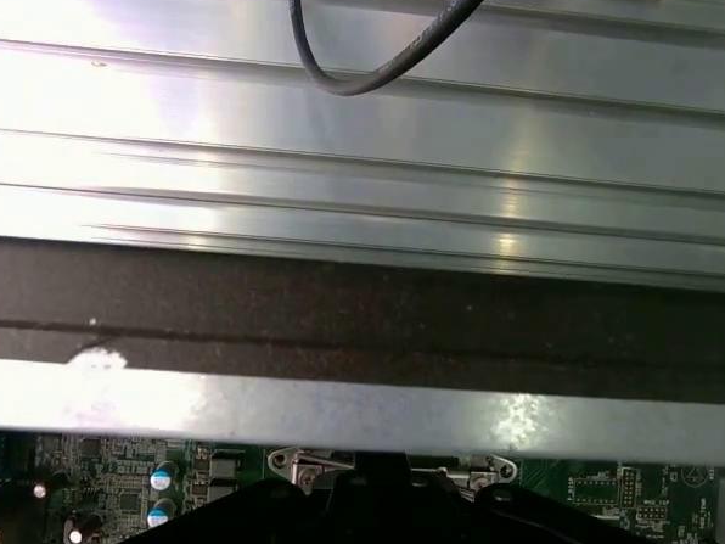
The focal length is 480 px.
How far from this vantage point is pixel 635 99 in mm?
241

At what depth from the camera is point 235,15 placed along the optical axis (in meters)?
0.225

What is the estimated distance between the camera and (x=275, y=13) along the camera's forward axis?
0.227 m

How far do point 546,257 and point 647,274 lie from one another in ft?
0.178

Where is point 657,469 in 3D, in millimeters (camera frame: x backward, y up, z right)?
(-210, -86, 129)

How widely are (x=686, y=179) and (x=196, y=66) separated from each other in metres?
0.249

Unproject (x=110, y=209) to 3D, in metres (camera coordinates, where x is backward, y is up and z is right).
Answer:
(-0.226, 0.029, -0.120)

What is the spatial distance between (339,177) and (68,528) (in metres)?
0.188

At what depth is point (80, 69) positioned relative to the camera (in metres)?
0.222

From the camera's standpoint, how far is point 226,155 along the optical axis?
23.1cm

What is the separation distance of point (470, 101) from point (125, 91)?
0.538ft

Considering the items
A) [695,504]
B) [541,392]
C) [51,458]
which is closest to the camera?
[541,392]

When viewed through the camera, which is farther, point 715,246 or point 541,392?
point 715,246

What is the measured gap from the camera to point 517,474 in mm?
204

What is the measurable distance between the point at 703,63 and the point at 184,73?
0.254 m

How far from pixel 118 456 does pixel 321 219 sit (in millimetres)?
136

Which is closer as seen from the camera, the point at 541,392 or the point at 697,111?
the point at 541,392

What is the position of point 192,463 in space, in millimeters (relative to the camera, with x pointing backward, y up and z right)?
(-193, -78, -69)

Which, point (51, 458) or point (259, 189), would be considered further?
point (259, 189)

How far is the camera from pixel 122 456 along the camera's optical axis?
0.190 metres

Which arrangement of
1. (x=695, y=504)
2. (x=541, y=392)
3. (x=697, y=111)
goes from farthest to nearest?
(x=697, y=111)
(x=695, y=504)
(x=541, y=392)

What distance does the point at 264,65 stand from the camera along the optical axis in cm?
22.8

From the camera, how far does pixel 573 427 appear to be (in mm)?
51
